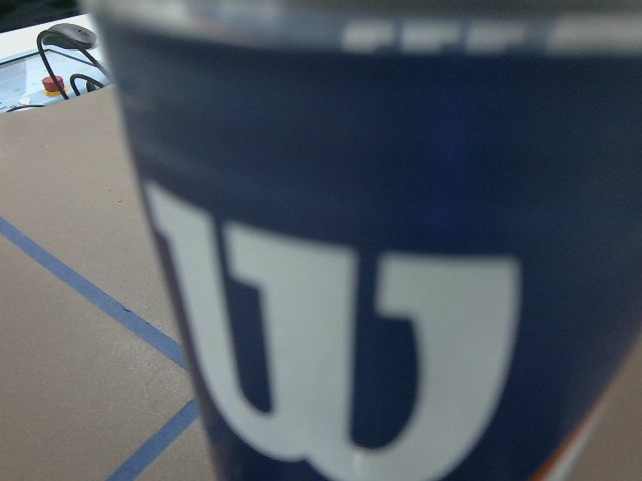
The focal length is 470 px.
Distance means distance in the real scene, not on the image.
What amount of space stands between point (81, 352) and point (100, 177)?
0.621 feet

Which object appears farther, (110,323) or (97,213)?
(97,213)

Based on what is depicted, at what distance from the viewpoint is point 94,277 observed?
31.0 cm

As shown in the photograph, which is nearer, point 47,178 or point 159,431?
point 159,431

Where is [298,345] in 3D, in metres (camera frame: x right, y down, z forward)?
(-0.007, 0.030, 0.135)

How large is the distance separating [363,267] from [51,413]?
198 mm

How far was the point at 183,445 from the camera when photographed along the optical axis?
22.5cm

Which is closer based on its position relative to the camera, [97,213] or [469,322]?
[469,322]

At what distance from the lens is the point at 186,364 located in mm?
255

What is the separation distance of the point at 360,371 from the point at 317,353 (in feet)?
0.04

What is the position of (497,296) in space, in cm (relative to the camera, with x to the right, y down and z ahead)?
(5.4, 1.6, 14.2)

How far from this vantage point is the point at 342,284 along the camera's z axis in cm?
13.2

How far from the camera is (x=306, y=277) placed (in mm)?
134

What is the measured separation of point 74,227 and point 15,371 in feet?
0.41

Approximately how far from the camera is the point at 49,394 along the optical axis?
9.59 inches

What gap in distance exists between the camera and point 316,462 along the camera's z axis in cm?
13.7

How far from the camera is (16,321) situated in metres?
0.28

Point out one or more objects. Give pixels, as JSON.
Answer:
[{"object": "navy label", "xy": [401, 200]}]
